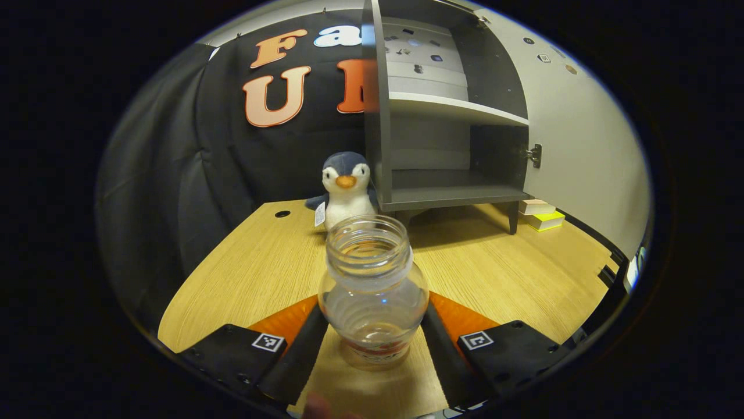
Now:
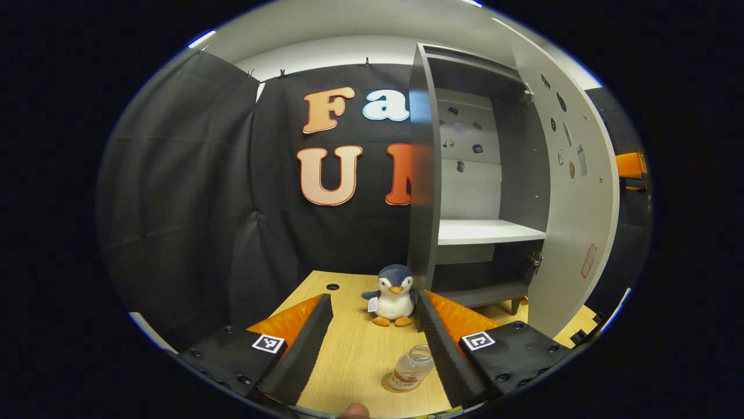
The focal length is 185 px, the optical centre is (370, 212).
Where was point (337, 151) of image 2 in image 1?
[284, 74]
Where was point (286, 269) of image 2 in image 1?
[235, 207]
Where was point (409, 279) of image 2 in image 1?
[363, 167]
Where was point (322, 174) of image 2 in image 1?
[268, 97]
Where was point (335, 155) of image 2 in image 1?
[281, 77]
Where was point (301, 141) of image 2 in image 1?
[248, 75]
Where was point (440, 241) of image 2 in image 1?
[392, 95]
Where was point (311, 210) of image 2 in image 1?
[258, 137]
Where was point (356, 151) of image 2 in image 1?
[304, 70]
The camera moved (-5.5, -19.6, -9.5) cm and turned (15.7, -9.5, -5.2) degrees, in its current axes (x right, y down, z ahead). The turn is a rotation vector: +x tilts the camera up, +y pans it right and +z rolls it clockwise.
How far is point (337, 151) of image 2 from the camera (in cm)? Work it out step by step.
Same point in image 1: (284, 74)
Lens distortion: too large to triangulate
Estimated depth ≈ 80.8 cm
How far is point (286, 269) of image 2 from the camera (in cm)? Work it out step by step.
Same point in image 1: (235, 207)
Lens distortion: too large to triangulate
Estimated depth ≈ 89.2 cm
